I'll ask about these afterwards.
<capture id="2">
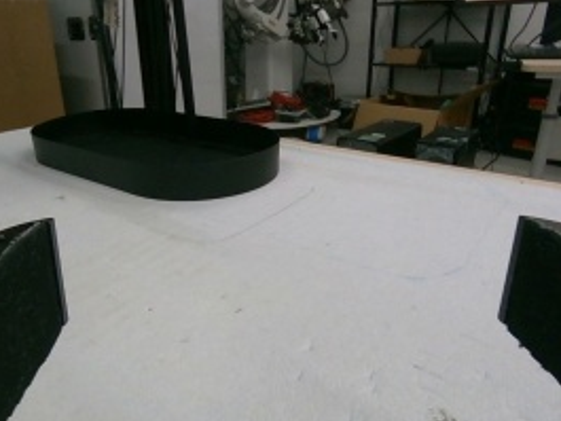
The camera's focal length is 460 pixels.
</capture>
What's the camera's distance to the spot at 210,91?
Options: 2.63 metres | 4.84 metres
2.63 metres
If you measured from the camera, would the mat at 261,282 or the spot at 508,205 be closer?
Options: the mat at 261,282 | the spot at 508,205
the mat at 261,282
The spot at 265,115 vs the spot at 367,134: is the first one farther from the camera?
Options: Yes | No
Yes
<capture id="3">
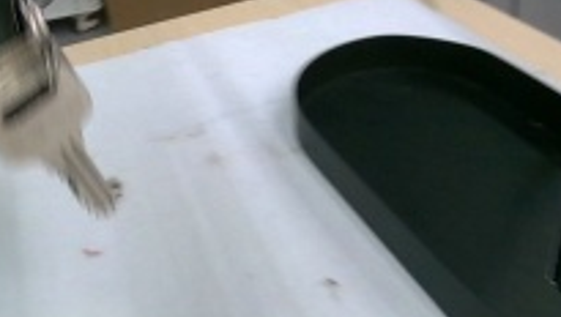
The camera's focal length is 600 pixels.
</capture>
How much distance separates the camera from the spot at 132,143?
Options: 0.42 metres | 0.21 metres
0.42 metres
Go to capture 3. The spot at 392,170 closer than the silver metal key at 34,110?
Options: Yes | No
No
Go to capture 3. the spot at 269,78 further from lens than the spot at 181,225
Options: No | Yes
Yes
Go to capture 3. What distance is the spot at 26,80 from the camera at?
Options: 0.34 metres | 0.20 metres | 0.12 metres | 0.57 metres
0.12 metres
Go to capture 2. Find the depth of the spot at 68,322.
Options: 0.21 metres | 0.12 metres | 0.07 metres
0.21 metres
